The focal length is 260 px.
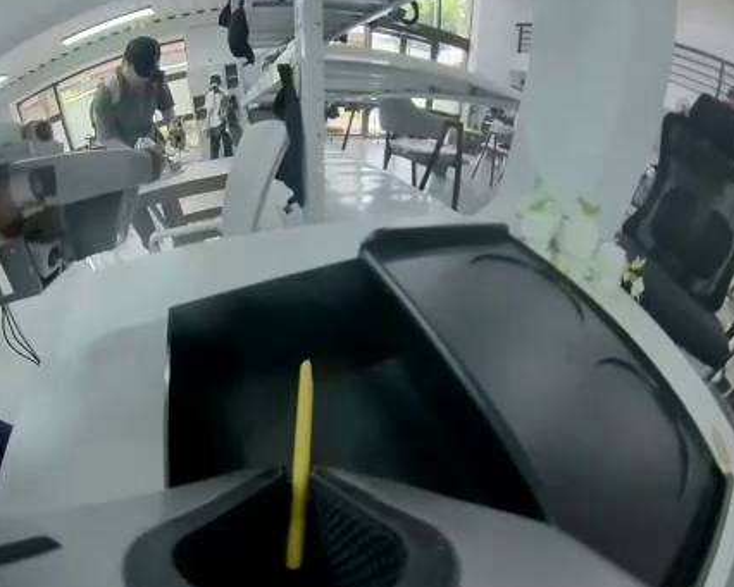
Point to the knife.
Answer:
(302, 432)

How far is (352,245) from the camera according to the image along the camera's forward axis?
0.342 metres

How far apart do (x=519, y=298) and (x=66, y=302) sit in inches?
19.12

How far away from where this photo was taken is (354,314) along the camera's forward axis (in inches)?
7.97

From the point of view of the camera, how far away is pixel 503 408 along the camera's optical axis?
9.9 centimetres

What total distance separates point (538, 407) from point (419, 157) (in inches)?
58.62

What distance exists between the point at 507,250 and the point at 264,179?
40.8cm

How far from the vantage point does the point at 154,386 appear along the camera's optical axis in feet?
0.474

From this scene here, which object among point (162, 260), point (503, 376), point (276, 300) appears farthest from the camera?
point (162, 260)

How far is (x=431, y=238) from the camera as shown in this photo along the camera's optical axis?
194 millimetres

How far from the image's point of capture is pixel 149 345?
0.175m

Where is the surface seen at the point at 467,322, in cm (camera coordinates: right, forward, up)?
(5.3, 13.7, -1.4)

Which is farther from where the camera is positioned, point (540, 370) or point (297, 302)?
point (297, 302)

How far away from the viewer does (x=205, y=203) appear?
5.122 feet

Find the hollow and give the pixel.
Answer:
(240,364)

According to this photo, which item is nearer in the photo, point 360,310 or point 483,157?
point 360,310

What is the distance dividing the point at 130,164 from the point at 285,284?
13.3cm

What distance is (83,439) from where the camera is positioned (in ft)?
0.312

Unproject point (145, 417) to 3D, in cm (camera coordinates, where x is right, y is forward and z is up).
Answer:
(-15.2, 12.4, -8.3)
